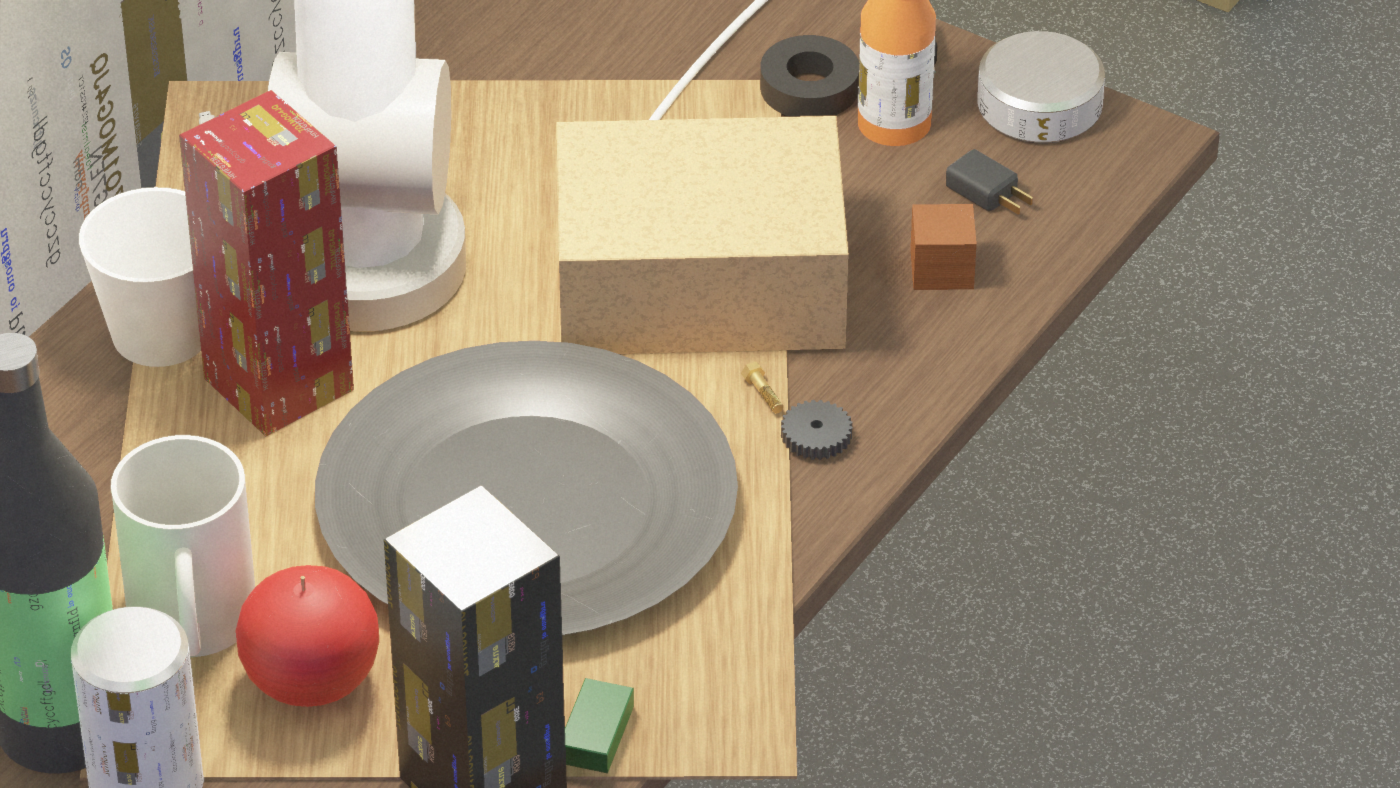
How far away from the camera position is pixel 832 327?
2.905m

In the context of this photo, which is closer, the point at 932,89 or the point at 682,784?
the point at 932,89

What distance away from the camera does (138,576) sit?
2.687 meters

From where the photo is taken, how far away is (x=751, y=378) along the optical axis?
9.476 ft

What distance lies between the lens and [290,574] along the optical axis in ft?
8.751

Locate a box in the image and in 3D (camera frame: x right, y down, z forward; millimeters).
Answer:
(268,261), at (-263, -81, 2769)

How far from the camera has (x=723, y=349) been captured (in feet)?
9.564

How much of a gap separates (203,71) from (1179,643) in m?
0.901

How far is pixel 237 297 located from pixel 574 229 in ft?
0.738

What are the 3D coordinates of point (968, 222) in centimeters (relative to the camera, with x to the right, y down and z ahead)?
(17.4, -11.1, 295.3)

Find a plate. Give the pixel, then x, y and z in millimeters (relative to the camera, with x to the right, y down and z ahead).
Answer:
(548, 459), at (-95, 41, 2840)

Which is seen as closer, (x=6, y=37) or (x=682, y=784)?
(x=6, y=37)

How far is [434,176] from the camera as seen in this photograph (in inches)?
112.76

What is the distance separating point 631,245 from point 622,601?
0.255 meters

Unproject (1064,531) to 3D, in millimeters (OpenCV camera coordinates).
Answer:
(297, 112, 3714)

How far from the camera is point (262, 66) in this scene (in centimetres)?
346.3

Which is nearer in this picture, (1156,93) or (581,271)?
(581,271)

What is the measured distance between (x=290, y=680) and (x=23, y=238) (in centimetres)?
72.5

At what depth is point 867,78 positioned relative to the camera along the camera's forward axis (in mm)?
3042
